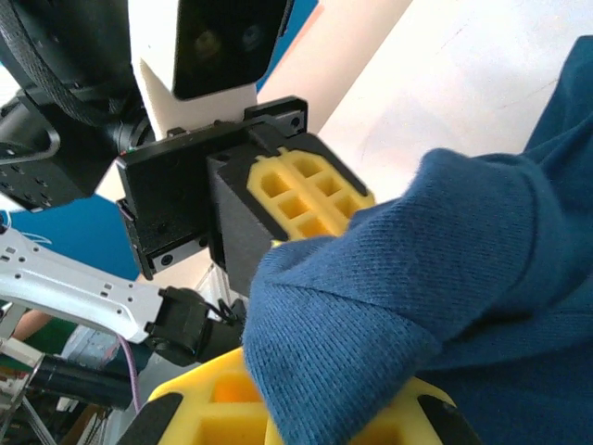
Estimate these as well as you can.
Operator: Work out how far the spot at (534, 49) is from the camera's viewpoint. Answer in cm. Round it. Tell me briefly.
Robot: It's about 37 centimeters away.
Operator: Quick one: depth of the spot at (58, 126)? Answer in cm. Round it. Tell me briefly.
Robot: About 20 centimeters.
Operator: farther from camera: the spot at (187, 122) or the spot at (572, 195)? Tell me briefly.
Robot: The more distant is the spot at (572, 195).
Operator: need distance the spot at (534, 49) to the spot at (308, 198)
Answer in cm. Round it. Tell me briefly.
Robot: I'd say 38 centimeters.
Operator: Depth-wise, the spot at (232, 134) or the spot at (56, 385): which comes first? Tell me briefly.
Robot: The spot at (232, 134) is nearer.
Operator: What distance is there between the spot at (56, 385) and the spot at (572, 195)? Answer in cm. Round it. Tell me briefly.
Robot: Roughly 89 centimeters.
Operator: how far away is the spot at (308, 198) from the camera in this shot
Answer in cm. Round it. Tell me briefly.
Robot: 13 centimeters, roughly.
